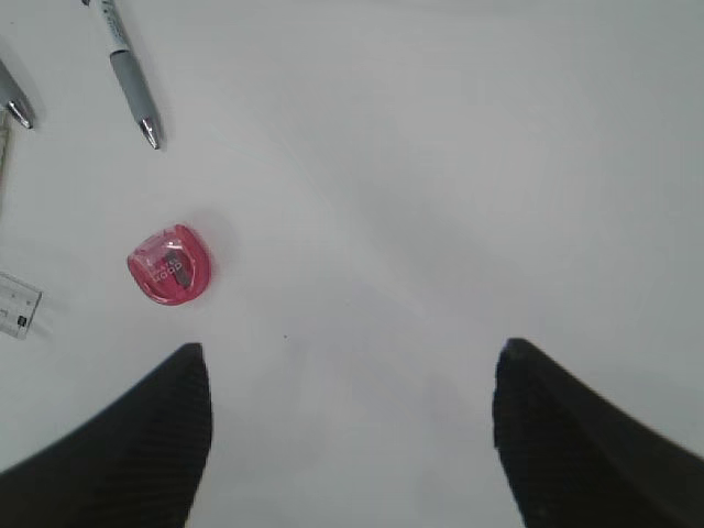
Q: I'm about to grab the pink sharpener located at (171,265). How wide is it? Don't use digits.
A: four centimetres
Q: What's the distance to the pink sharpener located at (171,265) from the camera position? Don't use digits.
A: twenty-nine centimetres
